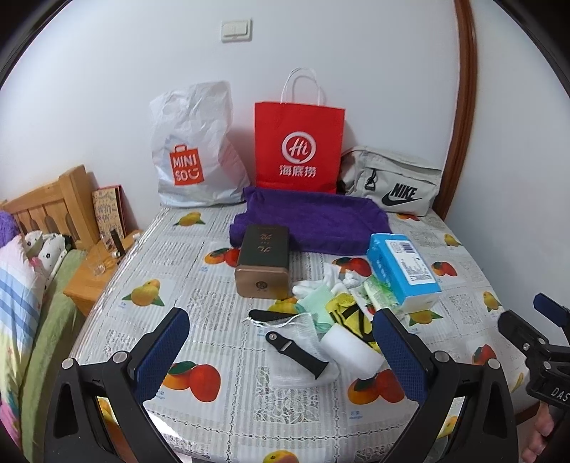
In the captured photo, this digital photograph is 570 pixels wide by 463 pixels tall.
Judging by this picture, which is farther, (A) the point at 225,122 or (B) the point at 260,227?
(A) the point at 225,122

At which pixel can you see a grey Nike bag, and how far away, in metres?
[392,187], 0.551 metres

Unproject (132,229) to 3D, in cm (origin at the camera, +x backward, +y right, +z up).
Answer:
(-78.1, -64.0, 7.5)

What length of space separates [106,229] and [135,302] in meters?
0.636

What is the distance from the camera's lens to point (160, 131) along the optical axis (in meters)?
0.411

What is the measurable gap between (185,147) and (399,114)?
2.139 feet

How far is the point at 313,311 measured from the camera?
0.966 feet

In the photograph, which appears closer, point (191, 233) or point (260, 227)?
point (260, 227)

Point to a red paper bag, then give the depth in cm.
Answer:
(299, 146), 51.2 cm

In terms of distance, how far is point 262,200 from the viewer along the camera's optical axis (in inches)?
22.16

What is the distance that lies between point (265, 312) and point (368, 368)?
6.73 inches

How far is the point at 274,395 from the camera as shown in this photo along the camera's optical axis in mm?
224

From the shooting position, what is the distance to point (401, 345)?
76mm

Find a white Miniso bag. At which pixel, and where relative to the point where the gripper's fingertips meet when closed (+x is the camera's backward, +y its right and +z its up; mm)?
(192,149), offset (-300, -200, 255)

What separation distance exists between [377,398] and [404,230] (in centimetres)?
45.5

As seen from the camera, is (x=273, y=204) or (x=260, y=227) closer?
(x=260, y=227)

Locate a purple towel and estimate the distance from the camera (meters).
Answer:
[310,220], 0.526 meters

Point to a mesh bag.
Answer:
(291, 373)

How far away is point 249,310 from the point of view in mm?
325

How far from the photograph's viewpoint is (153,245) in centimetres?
42.9

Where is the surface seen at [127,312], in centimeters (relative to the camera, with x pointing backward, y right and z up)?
(-28.6, -25.6, -10.9)

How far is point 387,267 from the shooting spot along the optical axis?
34.4 centimetres

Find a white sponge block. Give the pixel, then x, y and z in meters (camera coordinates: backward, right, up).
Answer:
(351, 351), at (-0.225, 0.081, -0.121)
